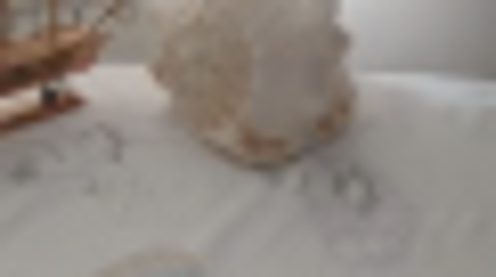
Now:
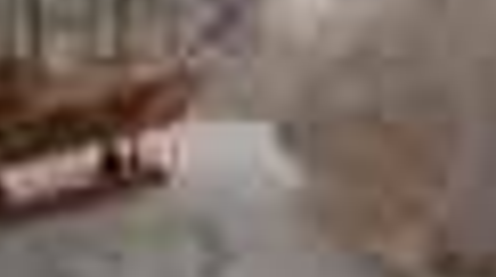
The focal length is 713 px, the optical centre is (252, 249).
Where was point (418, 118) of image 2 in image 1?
[231, 59]
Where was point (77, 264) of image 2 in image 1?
[35, 154]
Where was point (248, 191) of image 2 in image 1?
[135, 107]
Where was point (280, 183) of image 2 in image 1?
[154, 101]
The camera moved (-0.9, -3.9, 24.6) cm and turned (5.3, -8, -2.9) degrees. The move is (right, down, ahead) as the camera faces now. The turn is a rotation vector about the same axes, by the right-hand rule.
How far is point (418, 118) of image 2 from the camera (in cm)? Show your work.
Same point in image 1: (231, 59)
Lens distortion: too large to triangulate
Estimated depth ≈ 32.2 cm
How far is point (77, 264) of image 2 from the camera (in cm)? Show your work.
Same point in image 1: (35, 154)
Lens distortion: too large to triangulate
Estimated depth ≈ 34.7 cm
